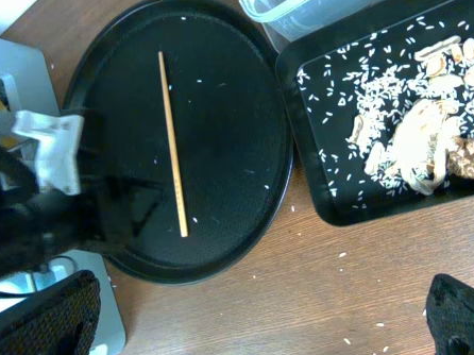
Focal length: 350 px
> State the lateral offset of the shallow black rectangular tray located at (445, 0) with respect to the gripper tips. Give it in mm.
Maybe 171 mm right.
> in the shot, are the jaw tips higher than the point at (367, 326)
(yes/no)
Yes.
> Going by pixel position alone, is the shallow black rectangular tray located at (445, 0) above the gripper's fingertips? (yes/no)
Yes.
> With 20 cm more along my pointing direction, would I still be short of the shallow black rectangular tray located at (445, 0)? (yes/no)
yes
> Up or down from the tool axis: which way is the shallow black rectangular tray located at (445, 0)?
Go up.
